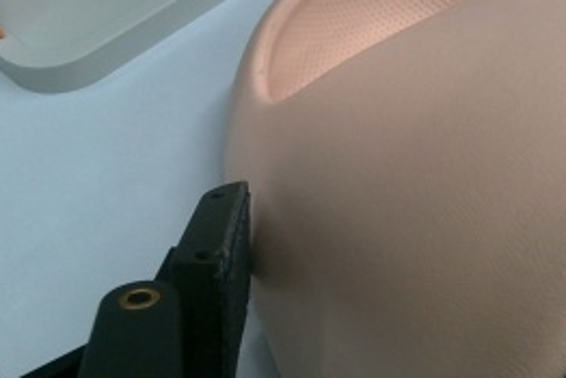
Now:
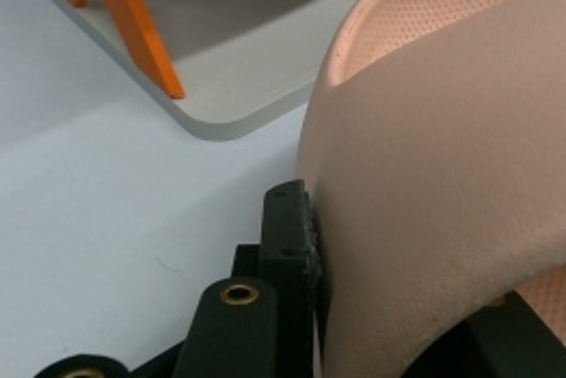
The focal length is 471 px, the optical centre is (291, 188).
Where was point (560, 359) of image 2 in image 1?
on the gripper
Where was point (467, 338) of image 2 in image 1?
on the gripper
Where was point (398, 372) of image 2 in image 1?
on the gripper
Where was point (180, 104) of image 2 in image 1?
out of view
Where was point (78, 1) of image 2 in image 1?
out of view
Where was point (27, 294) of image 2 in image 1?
out of view
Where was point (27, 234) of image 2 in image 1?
out of view
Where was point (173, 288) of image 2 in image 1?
out of view
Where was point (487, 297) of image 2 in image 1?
on the gripper
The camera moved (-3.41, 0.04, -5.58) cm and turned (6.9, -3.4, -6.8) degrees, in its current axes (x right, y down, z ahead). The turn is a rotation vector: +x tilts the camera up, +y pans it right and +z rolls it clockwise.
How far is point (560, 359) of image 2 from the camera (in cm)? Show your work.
Same point in image 1: it moves with the camera, so can't triangulate
Estimated depth ≈ 5.7 cm
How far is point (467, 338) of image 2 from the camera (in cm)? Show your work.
Same point in image 1: it moves with the camera, so can't triangulate
Estimated depth ≈ 6.4 cm
